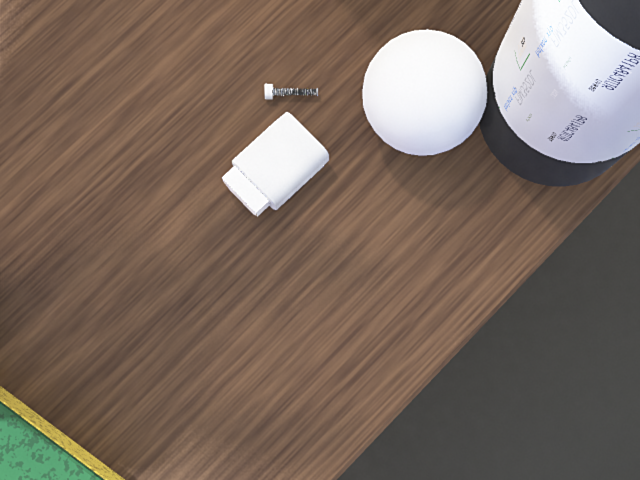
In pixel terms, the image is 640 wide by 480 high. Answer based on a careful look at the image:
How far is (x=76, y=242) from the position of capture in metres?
0.401

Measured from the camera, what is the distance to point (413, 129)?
363mm

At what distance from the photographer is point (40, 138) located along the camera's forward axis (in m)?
0.411

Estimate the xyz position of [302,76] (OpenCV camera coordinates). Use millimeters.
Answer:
(-9, -81, 416)

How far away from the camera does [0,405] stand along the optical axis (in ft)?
1.167

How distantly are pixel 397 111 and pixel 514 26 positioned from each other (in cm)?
6.1

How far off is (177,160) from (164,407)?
0.388 ft

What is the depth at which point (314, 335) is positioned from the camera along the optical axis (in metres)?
0.391

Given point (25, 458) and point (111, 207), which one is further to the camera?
point (111, 207)

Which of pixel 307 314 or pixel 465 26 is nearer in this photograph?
pixel 307 314

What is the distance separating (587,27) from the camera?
265 mm

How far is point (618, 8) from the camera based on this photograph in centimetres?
24.5

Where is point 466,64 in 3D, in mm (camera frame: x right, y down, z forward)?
(63, -76, 361)

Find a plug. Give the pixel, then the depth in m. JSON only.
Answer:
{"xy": [275, 165], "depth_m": 0.388}

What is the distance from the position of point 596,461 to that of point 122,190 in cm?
77.7

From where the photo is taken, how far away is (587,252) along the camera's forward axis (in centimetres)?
104.0

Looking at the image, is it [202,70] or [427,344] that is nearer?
[427,344]

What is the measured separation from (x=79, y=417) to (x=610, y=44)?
0.906 feet
